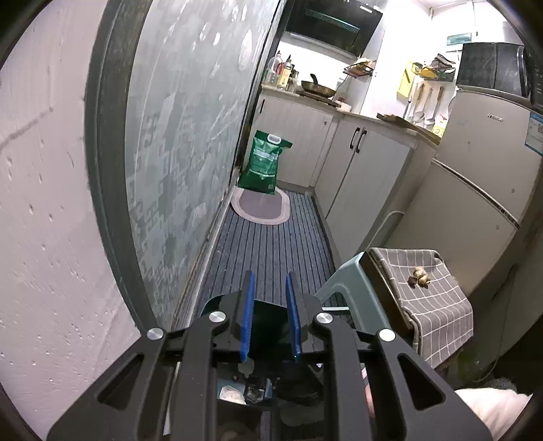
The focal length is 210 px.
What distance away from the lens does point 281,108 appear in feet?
4.171

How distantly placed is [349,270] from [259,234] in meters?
0.727

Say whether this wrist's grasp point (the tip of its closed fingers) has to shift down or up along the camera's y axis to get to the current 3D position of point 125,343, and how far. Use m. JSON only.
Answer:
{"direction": "down", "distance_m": 0.067}

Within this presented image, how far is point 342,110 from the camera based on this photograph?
1.233 meters

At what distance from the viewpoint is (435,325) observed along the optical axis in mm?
224

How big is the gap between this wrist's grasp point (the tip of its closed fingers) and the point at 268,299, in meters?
0.675

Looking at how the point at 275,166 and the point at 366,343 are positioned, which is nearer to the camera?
the point at 366,343

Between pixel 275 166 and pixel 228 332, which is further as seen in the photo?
pixel 275 166

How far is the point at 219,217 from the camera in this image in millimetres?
953

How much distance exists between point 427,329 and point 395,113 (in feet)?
5.136

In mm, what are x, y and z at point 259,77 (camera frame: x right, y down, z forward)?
(-71, -991, 1153)

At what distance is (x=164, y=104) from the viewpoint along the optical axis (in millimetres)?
189

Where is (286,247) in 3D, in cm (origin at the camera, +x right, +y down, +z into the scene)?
(8.5, 11.5, 104.8)

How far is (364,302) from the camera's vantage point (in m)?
0.319

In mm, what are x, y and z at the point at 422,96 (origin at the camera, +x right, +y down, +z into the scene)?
(1120, -943, 999)

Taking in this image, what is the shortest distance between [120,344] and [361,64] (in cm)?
178.4

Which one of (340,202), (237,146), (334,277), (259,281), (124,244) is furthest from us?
(340,202)

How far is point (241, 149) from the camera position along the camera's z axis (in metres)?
1.540

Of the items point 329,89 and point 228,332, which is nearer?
point 228,332

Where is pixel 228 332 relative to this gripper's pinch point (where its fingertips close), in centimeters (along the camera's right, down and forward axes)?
(-1.6, 0.8, -5.6)

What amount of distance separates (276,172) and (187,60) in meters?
1.272

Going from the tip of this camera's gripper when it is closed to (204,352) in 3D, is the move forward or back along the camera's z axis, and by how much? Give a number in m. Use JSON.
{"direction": "back", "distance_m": 0.072}

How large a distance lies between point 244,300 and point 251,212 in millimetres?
1143

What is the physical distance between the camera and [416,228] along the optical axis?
572 mm

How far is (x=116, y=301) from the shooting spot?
116 millimetres

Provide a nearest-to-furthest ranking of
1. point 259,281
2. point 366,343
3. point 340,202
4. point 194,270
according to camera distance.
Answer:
1. point 366,343
2. point 194,270
3. point 259,281
4. point 340,202

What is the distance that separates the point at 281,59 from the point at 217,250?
1319 mm
